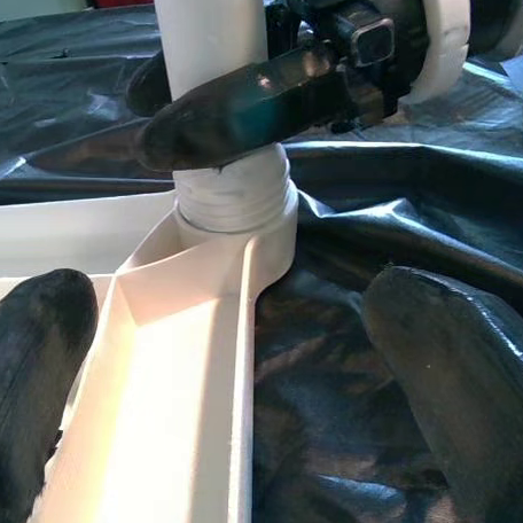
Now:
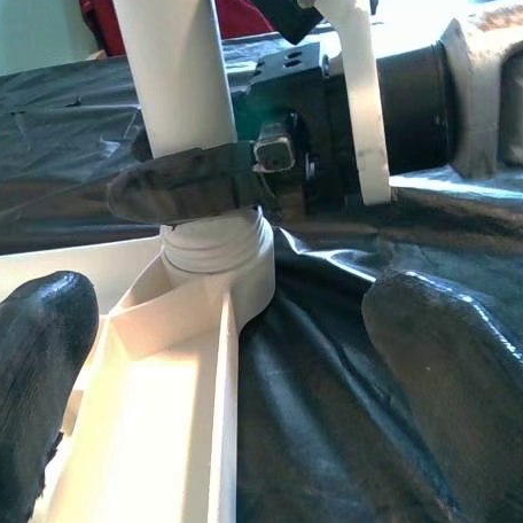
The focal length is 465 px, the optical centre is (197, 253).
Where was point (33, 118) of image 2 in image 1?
[17, 69]
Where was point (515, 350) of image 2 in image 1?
on the gripper
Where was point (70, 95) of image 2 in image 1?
[56, 47]
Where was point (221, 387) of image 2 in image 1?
[238, 355]
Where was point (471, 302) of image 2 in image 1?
on the gripper
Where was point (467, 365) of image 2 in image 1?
on the gripper
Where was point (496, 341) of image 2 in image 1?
on the gripper
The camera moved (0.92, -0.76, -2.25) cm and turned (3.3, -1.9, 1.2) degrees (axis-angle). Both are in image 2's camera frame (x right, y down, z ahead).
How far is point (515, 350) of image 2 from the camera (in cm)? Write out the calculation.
Match in image 1: it moves with the camera, so can't triangulate
Estimated depth ≈ 6.5 cm
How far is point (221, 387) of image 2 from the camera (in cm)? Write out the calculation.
Match in image 1: (238, 355)
Lens distortion: small
Without the rotation = (238, 355) rotated by (-3.3, 1.9, -1.2) degrees = (257, 383)
Disparity in x = 257 − 221 = 36 px
Pixels from centre = 257 − 197 = 60 px
Depth = (focal length × move right − pixels from centre × move ahead) / disparity = (465 × 0.92 − 60 × (-2.25)) / 36 = (427.8 − (-135)) / 36 = 562.8 / 36 = 15.6 cm
